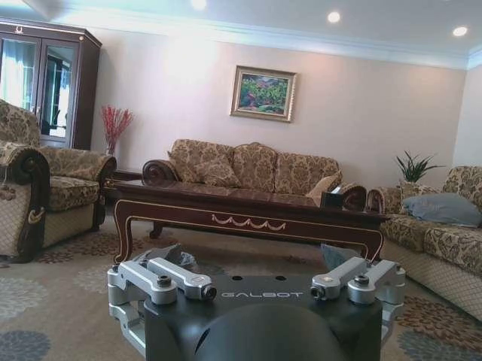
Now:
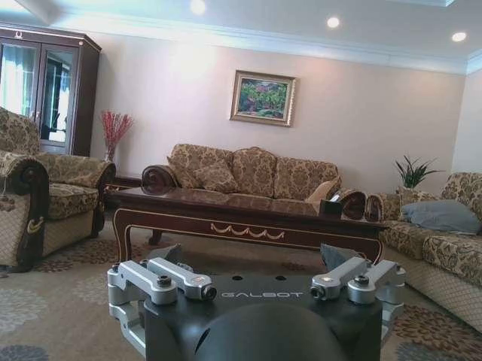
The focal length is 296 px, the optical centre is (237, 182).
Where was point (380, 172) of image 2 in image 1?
[381, 168]
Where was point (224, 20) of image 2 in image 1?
[225, 16]
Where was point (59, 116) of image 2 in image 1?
[59, 112]
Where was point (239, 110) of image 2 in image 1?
[239, 106]
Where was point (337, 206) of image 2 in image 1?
[338, 200]
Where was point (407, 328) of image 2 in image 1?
[408, 318]
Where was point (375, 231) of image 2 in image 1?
[376, 224]
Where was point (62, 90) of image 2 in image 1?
[63, 87]
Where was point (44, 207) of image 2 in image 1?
[44, 197]
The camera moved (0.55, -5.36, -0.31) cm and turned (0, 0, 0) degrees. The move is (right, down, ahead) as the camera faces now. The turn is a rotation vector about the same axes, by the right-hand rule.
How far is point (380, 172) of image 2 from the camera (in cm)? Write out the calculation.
In image 1: (381, 168)
Lens distortion: small
With the camera's turn undone = (381, 168) rotated by (0, 0, 0) degrees = (381, 168)
Shift in y = 168 − 172 = -4 px, too small to triangulate
Estimated depth ≈ 384.2 cm
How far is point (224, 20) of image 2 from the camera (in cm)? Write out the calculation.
In image 1: (225, 16)
Lens distortion: small
With the camera's turn undone = (225, 16) rotated by (0, 0, 0) degrees = (225, 16)
Shift in y = 16 − 20 = -4 px, too small to triangulate
Estimated depth ≈ 362.7 cm
